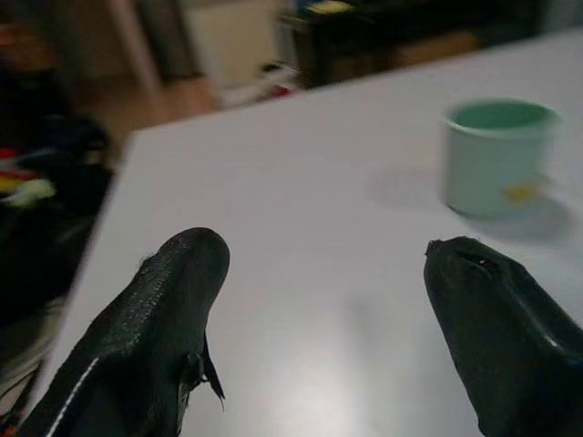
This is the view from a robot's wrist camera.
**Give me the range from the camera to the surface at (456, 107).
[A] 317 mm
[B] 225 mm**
A

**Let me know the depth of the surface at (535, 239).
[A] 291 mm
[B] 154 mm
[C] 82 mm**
A

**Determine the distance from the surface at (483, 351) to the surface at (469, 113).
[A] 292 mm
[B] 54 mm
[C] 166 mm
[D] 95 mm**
A

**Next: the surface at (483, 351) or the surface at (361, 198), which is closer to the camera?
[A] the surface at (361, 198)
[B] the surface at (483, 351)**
B

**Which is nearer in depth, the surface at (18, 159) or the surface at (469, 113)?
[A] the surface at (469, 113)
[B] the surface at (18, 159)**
A

